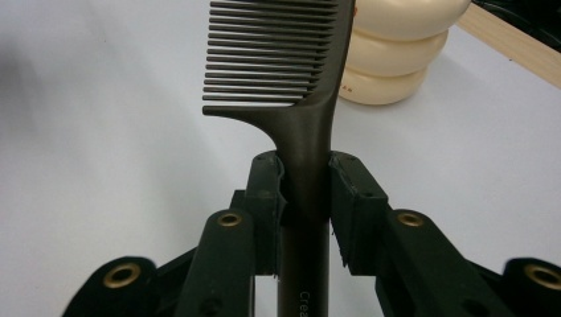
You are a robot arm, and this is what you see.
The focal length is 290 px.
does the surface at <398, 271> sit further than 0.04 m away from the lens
yes
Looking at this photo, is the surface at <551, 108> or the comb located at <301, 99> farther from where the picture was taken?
the surface at <551, 108>
